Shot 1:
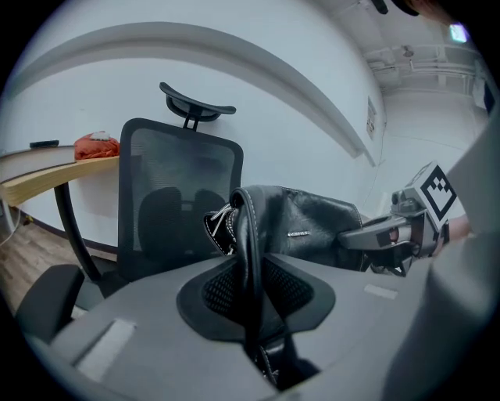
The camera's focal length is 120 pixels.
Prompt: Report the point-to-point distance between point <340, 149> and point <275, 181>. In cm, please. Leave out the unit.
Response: 90.0

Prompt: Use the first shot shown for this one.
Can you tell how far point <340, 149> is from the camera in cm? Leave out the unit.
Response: 103.5

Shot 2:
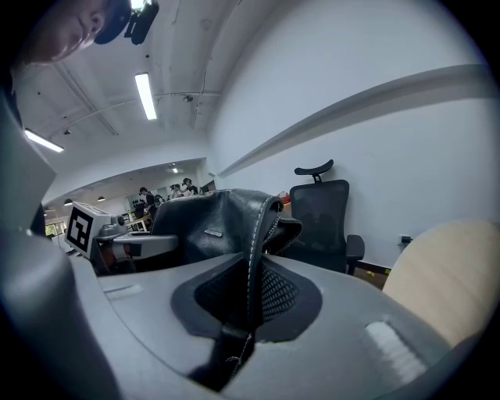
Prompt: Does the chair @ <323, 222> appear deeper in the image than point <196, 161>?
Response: no

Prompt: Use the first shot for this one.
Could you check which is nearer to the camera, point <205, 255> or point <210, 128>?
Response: point <205, 255>

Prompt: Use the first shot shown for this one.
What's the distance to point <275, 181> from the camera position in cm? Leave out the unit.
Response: 83.6

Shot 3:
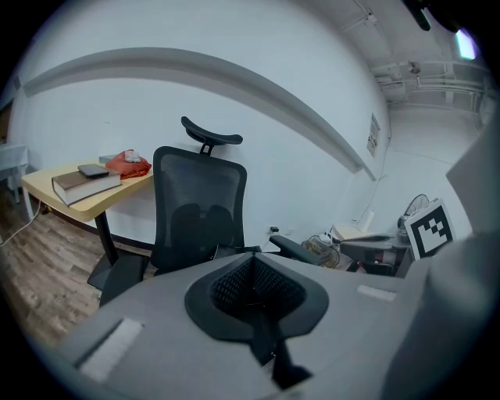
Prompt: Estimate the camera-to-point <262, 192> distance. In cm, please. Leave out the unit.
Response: 93.5

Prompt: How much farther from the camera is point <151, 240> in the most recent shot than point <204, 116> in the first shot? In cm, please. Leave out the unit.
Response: 27.5

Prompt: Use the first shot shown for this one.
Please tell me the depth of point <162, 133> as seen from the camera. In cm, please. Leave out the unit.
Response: 36.0

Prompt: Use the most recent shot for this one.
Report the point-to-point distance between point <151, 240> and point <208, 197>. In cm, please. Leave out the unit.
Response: 75.6

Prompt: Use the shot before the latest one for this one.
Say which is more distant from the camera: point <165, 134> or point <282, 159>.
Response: point <165, 134>

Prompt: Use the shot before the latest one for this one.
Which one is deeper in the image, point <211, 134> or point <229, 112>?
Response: point <211, 134>

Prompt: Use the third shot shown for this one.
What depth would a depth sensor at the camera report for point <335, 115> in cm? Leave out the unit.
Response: 73.3

